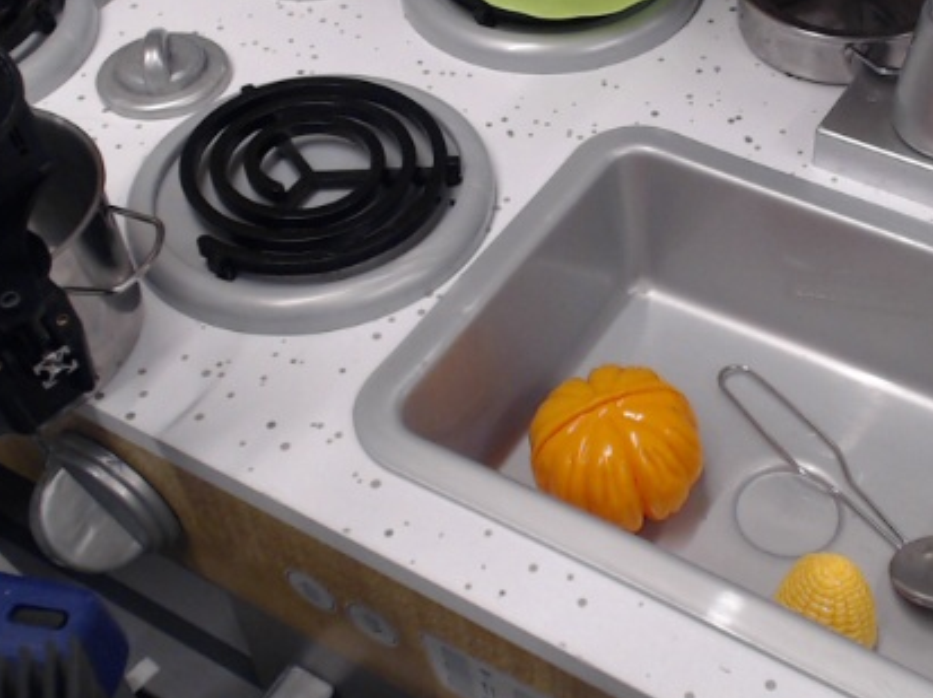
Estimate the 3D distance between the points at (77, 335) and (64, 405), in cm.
3.4
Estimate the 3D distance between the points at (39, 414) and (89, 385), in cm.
1.5
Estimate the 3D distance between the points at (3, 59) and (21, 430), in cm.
10.5
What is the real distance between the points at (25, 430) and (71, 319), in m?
0.038
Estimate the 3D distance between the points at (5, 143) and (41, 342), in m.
0.052
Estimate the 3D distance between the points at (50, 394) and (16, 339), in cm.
3.8
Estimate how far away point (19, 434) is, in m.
0.382
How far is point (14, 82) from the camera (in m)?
0.346
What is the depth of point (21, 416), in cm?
37.3
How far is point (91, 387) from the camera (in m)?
0.393
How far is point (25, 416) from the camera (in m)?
0.375
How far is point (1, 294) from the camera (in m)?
0.341
